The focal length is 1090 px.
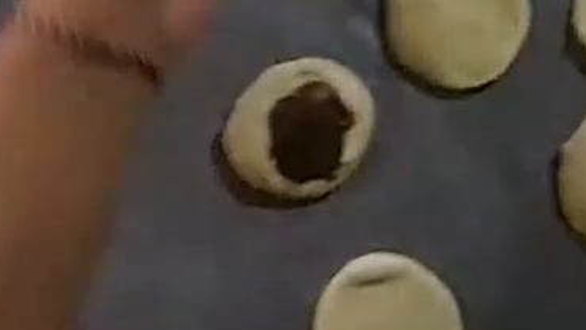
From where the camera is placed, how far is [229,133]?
57.3 centimetres

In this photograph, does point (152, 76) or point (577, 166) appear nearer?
point (152, 76)

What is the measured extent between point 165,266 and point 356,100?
0.428 ft

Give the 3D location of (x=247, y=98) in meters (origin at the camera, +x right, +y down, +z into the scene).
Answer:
(-0.023, -0.035, 0.574)

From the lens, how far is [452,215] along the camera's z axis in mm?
591

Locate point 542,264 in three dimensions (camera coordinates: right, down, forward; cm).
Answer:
(13.6, 5.5, 58.9)

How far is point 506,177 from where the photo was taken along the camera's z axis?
1.936ft

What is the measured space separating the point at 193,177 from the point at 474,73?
158mm

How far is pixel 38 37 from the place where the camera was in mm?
360

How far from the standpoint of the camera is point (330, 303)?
57.9 cm

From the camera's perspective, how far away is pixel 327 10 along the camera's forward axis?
23.03 inches

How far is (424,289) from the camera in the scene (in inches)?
22.76

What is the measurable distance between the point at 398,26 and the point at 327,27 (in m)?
0.038

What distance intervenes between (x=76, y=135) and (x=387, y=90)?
9.59 inches

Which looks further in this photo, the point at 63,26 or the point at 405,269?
the point at 405,269

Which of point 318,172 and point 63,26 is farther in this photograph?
point 318,172

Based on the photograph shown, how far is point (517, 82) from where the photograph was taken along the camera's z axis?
587 mm

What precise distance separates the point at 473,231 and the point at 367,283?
66 mm

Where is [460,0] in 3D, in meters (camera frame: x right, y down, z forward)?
(0.089, -0.087, 0.575)

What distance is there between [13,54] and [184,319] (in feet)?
0.778

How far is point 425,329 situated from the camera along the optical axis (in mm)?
579
